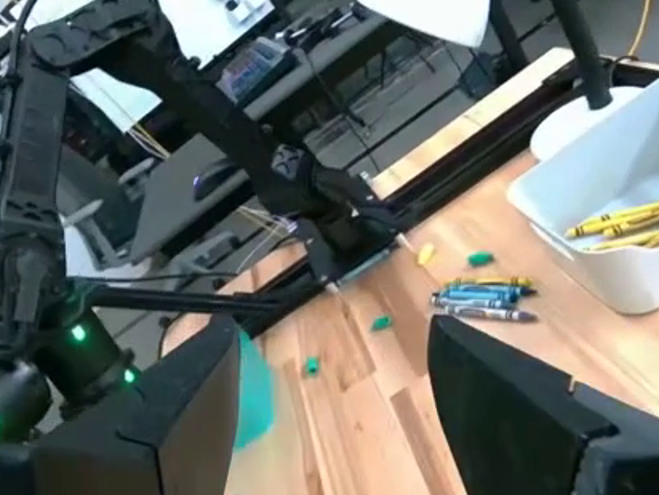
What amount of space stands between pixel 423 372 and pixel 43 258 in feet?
1.115

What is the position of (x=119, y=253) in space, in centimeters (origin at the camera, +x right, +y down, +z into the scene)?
(-115.0, 3.4, 275.8)

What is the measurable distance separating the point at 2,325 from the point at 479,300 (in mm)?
405

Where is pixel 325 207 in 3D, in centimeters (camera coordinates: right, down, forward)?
(-0.6, -4.9, 63.8)

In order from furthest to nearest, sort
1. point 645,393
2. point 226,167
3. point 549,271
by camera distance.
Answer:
point 226,167
point 549,271
point 645,393

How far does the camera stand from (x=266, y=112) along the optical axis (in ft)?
3.321

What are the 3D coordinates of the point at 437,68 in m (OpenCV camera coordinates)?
(0.668, -1.119, 3.286)

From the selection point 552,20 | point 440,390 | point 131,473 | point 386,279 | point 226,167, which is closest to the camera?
point 131,473

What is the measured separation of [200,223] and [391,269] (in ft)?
1.798

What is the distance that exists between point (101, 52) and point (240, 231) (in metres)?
2.784

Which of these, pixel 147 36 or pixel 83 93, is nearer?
pixel 147 36

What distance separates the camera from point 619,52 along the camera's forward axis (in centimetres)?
227.6

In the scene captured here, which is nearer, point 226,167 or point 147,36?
point 147,36

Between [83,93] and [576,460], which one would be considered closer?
[576,460]

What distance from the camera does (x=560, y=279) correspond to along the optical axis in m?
0.478

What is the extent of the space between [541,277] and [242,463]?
35.1 cm

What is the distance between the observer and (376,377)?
0.519m

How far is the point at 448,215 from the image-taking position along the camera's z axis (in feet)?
2.116

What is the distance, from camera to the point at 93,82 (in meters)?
2.948

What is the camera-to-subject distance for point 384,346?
54.5 cm

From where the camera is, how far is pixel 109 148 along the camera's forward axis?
334.5 cm

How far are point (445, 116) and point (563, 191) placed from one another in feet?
7.843

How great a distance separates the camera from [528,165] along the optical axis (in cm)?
62.5
